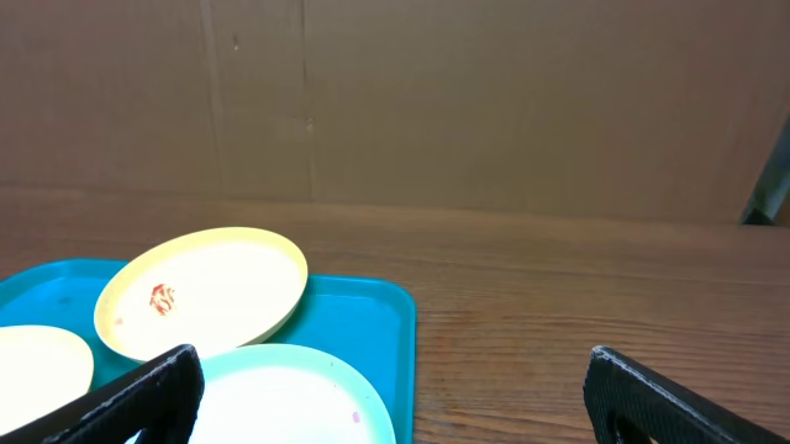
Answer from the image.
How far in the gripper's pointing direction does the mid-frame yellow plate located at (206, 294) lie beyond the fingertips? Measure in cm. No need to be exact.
26 centimeters

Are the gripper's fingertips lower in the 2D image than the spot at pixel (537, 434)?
no

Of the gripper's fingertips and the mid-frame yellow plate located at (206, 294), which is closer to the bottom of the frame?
the gripper's fingertips

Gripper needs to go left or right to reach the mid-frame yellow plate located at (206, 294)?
left

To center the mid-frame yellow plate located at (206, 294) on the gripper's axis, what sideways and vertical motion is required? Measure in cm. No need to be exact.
19 centimeters left, 16 centimeters down

